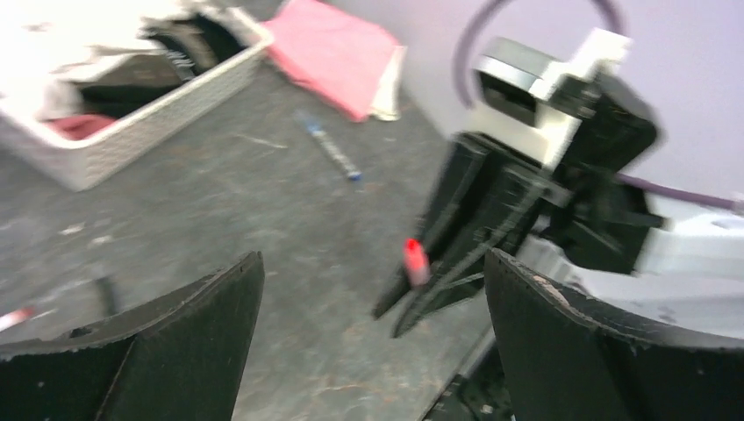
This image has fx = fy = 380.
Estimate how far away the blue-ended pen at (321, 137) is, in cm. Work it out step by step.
Actual size ≈ 13.8 cm
Endpoints: (299, 111), (357, 180)
Size in pixels = √((357 − 299)² + (180 − 111)²) = 90 px
Distance = focal length × actual size ÷ size in pixels = 380 × 13.8 ÷ 90 = 58.3 cm
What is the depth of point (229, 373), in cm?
11.4
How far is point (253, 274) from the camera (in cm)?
13.6
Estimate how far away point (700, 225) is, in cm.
28.2
